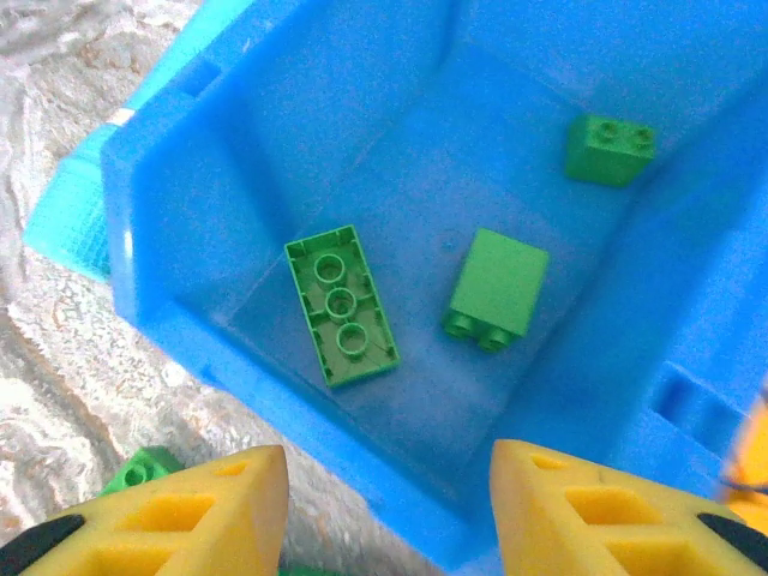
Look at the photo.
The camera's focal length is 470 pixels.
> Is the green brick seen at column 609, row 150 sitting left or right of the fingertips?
right
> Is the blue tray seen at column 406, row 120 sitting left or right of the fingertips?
right
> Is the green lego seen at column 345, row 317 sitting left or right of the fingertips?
left
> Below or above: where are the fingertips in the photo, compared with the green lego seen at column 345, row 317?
below
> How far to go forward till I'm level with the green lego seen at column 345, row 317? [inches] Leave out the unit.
3.9
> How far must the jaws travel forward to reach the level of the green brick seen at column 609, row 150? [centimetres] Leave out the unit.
15.3
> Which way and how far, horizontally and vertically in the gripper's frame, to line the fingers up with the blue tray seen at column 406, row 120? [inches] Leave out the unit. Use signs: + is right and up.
(0.4, 1.8)
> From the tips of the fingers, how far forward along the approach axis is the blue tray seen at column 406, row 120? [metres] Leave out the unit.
0.192
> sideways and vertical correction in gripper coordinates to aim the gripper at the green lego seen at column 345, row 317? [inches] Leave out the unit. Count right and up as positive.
(-0.7, -0.8)
